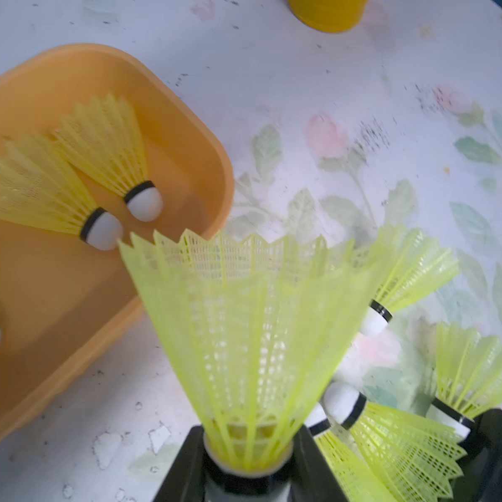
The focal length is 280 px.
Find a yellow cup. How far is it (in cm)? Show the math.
Position in the image: (332, 16)
Edge pixels: (295, 16), (361, 16)
Apparent size = 361 - 295 = 66 px
Actual size ≈ 7.1 cm
Distance = focal length × actual size / apparent size = 280 × 7.1 / 66 = 30.1 cm
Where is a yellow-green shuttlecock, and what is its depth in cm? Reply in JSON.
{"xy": [410, 448], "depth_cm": 17.8}
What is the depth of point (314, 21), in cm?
29.4
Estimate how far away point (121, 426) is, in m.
0.193
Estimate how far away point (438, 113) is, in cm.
29.3
